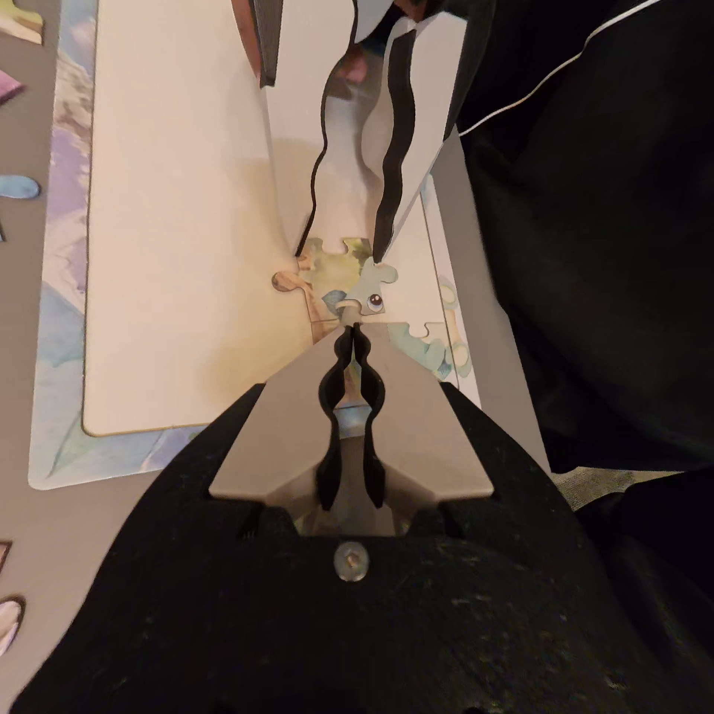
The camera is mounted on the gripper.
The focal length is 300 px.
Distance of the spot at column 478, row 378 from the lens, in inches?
8.1 in
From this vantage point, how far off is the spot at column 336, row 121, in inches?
8.0 in
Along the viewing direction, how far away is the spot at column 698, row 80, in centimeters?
16.1 cm
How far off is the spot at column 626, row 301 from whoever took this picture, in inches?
7.3 in
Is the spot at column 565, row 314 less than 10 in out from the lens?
yes
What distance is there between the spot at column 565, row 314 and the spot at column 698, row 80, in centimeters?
13.4 cm
